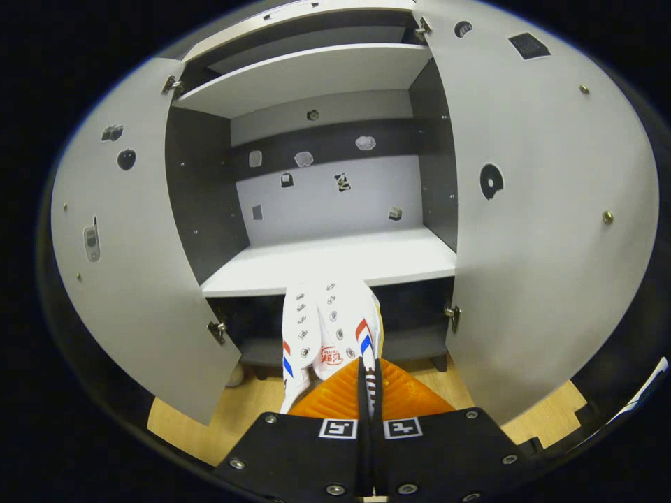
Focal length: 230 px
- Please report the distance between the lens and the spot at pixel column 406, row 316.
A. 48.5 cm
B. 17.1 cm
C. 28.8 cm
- A
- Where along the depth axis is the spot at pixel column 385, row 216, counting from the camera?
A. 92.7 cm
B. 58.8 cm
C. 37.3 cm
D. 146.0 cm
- B
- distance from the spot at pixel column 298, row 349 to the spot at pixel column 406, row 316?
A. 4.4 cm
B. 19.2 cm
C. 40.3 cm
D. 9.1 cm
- C
